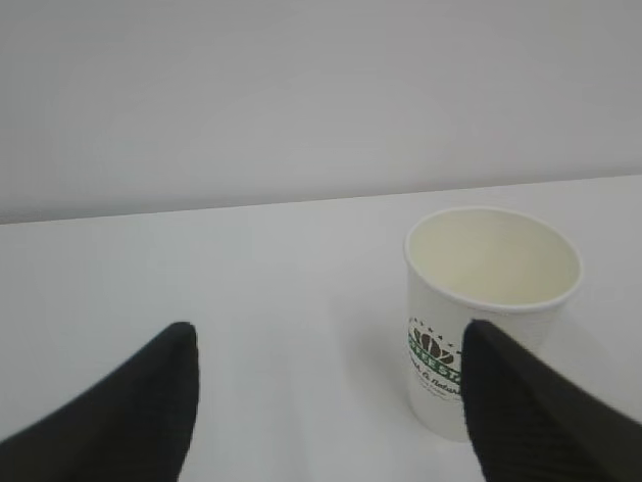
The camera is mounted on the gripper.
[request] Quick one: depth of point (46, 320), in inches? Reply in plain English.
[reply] The estimated depth of point (46, 320) from the camera is 14.4 in.
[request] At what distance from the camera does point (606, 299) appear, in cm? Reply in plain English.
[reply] The z-distance from the camera to point (606, 299) is 39.7 cm.
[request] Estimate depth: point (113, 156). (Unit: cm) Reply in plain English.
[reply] Along the camera's viewing axis, point (113, 156) is 47.5 cm out.
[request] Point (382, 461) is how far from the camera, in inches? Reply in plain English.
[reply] Along the camera's viewing axis, point (382, 461) is 11.1 in out.
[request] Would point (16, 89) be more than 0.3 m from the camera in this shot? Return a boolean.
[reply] true
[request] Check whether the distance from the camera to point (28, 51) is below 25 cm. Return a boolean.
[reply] false
